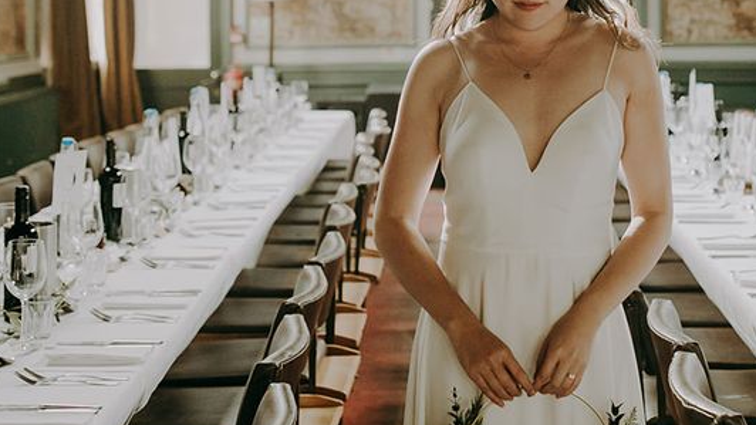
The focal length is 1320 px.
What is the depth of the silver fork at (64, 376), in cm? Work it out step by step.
Edges: (15, 372), (126, 380)
Actual span ≈ 22.3 cm
Apparent span = √((126 - 15)² + (380 - 372)²) = 111 px
Depth = focal length × actual span / apparent span = 1320 × 22.3 / 111 = 265.2 cm
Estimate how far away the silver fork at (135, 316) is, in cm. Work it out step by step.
Edges: (89, 314), (171, 319)
Actual span ≈ 20.1 cm
Apparent span = √((171 - 89)² + (319 - 314)²) = 82 px
Depth = focal length × actual span / apparent span = 1320 × 20.1 / 82 = 323.6 cm
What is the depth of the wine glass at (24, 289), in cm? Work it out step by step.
Edges: (25, 235), (25, 350)
Actual span ≈ 24.6 cm
Apparent span = 350 - 235 = 115 px
Depth = focal length × actual span / apparent span = 1320 × 24.6 / 115 = 282.4 cm
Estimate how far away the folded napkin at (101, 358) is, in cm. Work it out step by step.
Edges: (46, 359), (144, 359)
Actual span ≈ 21.0 cm
Apparent span = 144 - 46 = 98 px
Depth = focal length × actual span / apparent span = 1320 × 21.0 / 98 = 282.9 cm
